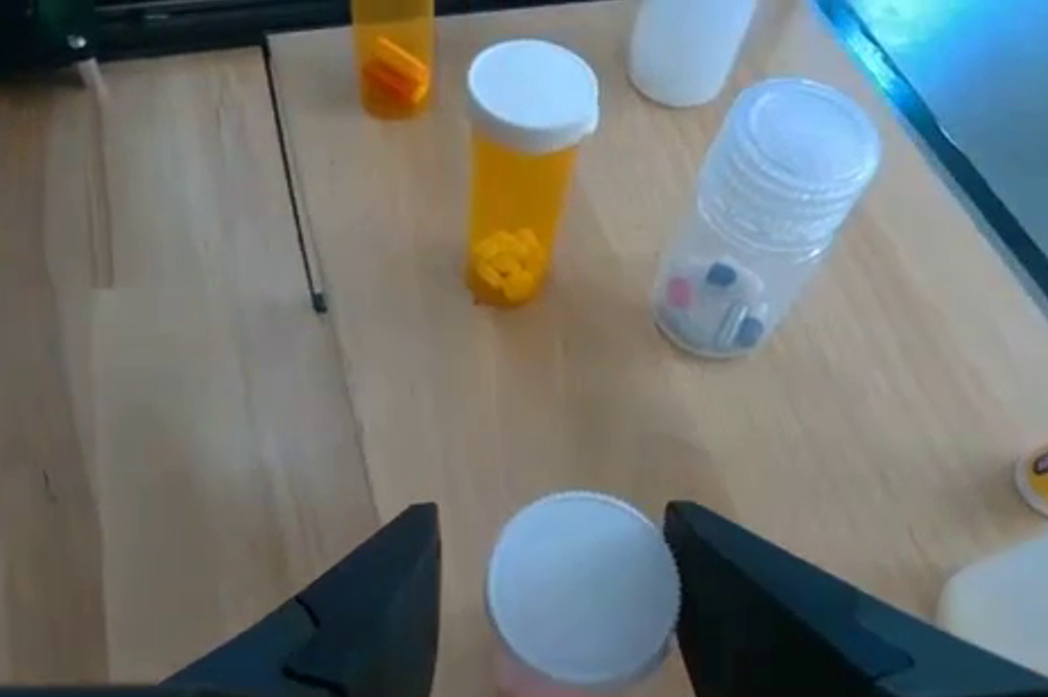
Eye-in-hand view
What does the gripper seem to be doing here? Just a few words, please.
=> Grasping a capped container
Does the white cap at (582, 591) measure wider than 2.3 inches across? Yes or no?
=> no
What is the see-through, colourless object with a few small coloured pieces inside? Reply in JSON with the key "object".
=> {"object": "clear plastic bottle"}
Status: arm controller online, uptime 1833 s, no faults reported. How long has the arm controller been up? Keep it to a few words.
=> 1833 s
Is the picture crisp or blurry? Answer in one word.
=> Blurry
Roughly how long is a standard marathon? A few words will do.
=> About 42.2 kilometres
